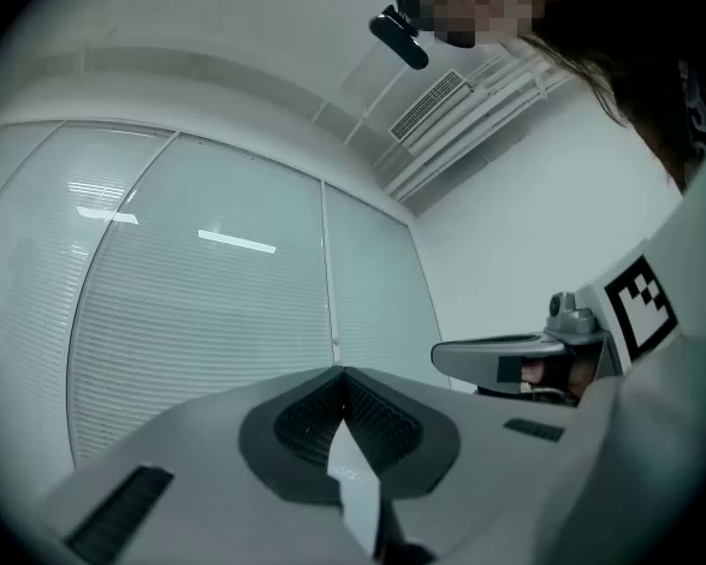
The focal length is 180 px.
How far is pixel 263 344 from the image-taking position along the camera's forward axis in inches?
24.86

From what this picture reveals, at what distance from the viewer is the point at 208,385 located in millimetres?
456

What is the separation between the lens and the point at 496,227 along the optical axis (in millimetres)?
1462

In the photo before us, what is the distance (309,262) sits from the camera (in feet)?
3.020

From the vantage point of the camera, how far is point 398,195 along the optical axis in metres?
2.072

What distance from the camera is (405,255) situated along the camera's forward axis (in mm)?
1611

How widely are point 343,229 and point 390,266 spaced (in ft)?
1.499

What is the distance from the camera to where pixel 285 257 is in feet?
2.762

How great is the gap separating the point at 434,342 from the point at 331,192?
1425 mm

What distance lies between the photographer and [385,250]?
4.671 feet

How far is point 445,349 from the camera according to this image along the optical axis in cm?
14.6

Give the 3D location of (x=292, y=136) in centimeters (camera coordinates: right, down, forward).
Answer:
(-52.1, -131.3, 131.1)

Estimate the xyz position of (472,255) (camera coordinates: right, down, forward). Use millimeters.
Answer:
(1142, -257, 1573)

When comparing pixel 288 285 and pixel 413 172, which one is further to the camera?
pixel 413 172

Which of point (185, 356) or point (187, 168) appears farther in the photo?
point (187, 168)

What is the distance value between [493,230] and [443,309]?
914 millimetres

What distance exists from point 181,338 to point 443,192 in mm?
2653

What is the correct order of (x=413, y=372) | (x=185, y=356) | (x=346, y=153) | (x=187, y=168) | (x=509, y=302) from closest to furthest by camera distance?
(x=185, y=356), (x=187, y=168), (x=413, y=372), (x=509, y=302), (x=346, y=153)

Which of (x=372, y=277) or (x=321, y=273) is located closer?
(x=321, y=273)

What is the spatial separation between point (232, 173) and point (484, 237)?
2.078m

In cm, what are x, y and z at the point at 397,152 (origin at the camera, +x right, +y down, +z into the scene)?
(58.5, -166.2, 200.3)

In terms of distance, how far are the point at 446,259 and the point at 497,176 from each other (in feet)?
3.745

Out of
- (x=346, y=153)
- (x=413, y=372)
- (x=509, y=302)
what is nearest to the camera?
(x=413, y=372)
